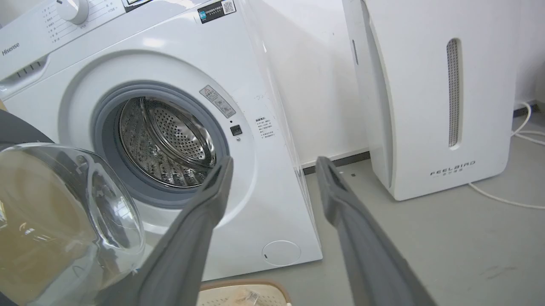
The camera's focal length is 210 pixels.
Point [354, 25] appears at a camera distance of 584 mm.
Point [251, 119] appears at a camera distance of 447 mm.
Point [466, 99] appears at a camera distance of 551 mm.
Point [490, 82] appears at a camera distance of 526 mm.
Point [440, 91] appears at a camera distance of 548 mm.
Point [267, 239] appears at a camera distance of 605 mm.
